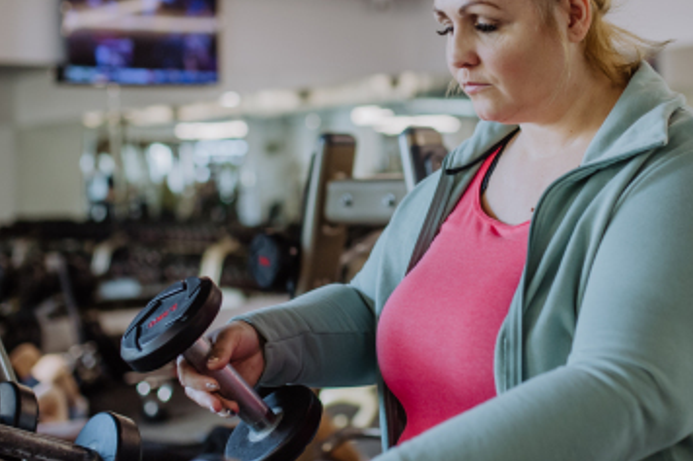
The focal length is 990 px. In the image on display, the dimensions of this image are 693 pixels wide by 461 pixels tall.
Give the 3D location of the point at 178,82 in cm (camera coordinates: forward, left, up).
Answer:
(731, 122, 108)

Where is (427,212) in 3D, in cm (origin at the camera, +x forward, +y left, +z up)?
(127, -10, 2)

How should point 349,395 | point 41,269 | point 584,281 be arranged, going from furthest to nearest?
point 41,269 > point 349,395 > point 584,281

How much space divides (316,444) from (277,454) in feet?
5.79

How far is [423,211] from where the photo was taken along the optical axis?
4.21 ft

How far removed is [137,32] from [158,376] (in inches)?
117

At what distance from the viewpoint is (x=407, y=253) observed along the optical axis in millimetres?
1259

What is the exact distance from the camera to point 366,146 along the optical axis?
7.99 meters

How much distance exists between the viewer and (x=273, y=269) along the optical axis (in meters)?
2.80

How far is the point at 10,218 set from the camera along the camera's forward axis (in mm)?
8802

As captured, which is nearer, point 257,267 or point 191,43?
point 257,267

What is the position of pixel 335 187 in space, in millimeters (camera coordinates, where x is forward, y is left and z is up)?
(2751, 28, 119)

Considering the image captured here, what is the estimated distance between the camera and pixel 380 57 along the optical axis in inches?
329

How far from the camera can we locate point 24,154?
8618 mm

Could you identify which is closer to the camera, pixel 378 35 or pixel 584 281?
pixel 584 281

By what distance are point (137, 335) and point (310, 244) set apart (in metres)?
1.75

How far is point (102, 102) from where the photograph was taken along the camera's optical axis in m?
7.87

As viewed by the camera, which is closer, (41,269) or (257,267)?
(257,267)

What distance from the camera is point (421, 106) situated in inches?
320

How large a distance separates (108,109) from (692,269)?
7.43m

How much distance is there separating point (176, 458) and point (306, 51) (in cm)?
612

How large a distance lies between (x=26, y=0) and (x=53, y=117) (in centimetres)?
142

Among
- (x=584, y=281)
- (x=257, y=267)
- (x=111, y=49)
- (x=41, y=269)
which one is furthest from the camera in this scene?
(x=111, y=49)
